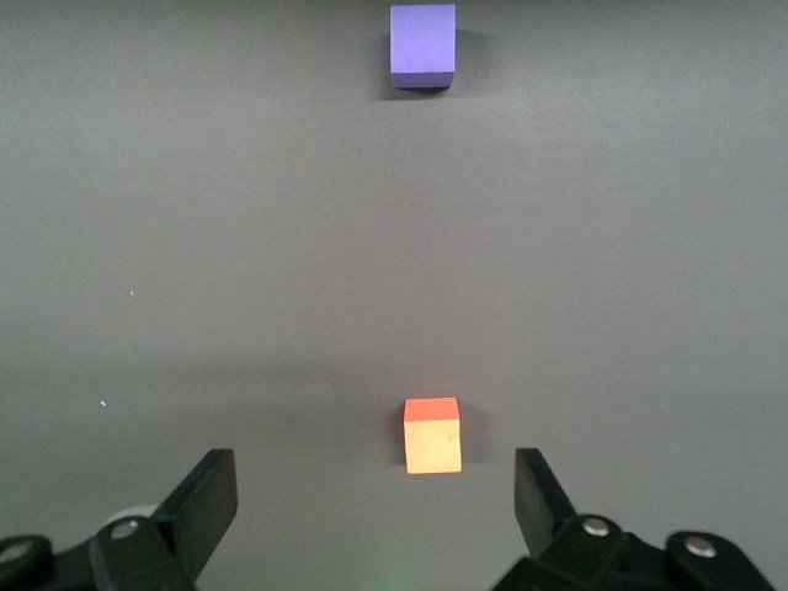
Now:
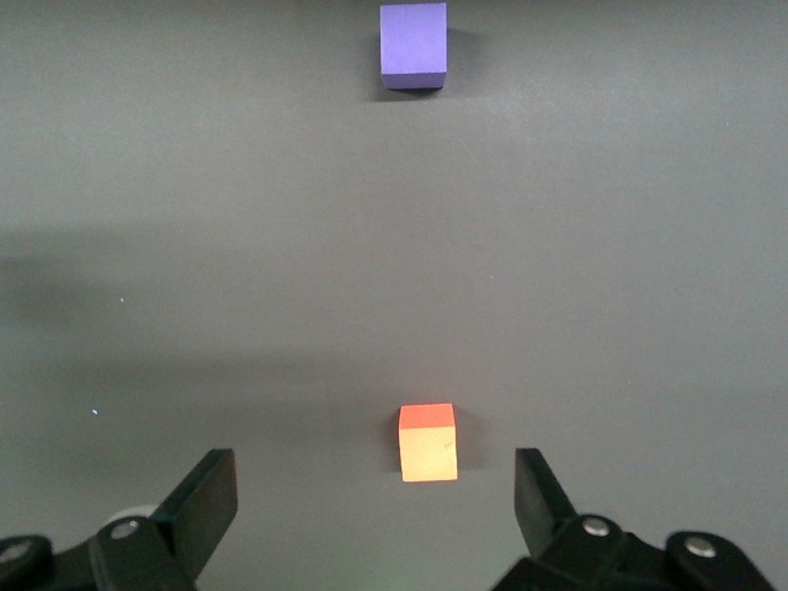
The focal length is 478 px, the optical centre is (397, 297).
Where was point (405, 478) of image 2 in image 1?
[410, 470]
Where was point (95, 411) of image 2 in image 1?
[103, 404]
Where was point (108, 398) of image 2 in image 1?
[116, 390]
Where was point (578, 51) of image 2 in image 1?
[582, 52]
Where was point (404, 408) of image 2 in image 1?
[409, 401]
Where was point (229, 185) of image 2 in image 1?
[239, 180]
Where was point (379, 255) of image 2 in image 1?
[386, 251]
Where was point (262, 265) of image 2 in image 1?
[271, 260]
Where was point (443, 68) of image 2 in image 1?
[451, 68]
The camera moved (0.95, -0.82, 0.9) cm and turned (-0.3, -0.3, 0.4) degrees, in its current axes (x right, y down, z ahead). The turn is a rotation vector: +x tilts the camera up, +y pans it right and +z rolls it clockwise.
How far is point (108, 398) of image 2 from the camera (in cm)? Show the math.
Same point in image 1: (116, 390)
Lens distortion: small
With the camera's turn undone = (116, 390) rotated by (0.3, 0.3, -0.4) degrees = (120, 389)
Shift in x = 120 - 108 = 12 px
Pixels from centre = 120 - 397 = -277 px
Depth = (focal length * move right - pixels from centre * move ahead) / shift = (478 * 0.95 - (-277) * 0.9) / 12 = (454.1 - (-249.3)) / 12 = 703.4 / 12 = 58.6 cm
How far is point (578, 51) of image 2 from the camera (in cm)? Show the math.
Same point in image 1: (582, 52)
Lens distortion: small
With the camera's turn undone = (582, 52) rotated by (0.3, 0.3, -0.4) degrees = (584, 47)
Shift in x = 584 - 578 = 6 px, too small to triangulate
Estimated depth ~ 48.4 cm
